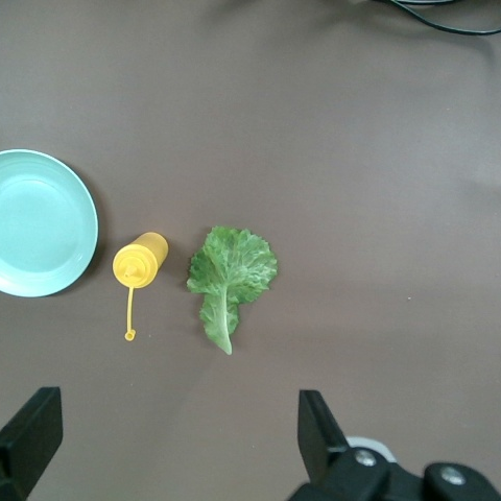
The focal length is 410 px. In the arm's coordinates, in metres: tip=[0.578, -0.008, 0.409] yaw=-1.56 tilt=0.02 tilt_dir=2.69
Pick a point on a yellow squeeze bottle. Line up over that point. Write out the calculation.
Yellow squeeze bottle: at (137, 263)
Where the gripper would land: (202, 254)
Gap right in the picture: about -0.065 m
Gap up in the picture: about 0.013 m (as if seen from straight overhead; perspective puts the point's pixel below the landing spot)
Picture right, in the arm's axes = (cos(yaw), sin(yaw)) = (cos(-1.56), sin(-1.56)) = (0.011, -1.000)
Picture up, in the arm's axes = (-sin(yaw), cos(yaw)) = (1.000, 0.011)
Move = gap right * picture right + gap up * picture up = -0.065 * (0.011, -1.000) + 0.013 * (1.000, 0.011) = (0.012, 0.065) m
Target = tip + move = (0.578, -0.008) + (0.012, 0.065) = (0.590, 0.057) m
Length of the move = sqrt(0.012^2 + 0.065^2) = 0.066 m
Lined up before the move (within 0.02 m)? 0.066 >= 0.02, so no
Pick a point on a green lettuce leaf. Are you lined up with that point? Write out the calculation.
Green lettuce leaf: at (234, 266)
Where the gripper would land: (202, 254)
Gap right in the picture: about 0.044 m
Gap up in the picture: about -0.015 m
Picture right, in the arm's axes = (cos(yaw), sin(yaw)) = (cos(-1.56), sin(-1.56)) = (0.011, -1.000)
Picture up, in the arm's axes = (-sin(yaw), cos(yaw)) = (1.000, 0.011)
Move = gap right * picture right + gap up * picture up = 0.044 * (0.011, -1.000) + (-0.015) * (1.000, 0.011) = (-0.015, -0.044) m
Target = tip + move = (0.578, -0.008) + (-0.015, -0.044) = (0.563, -0.052) m
Length of the move = sqrt((-0.015)^2 + (-0.044)^2) = 0.046 m
Lined up (within 0.02 m)? 0.046 >= 0.02, so no
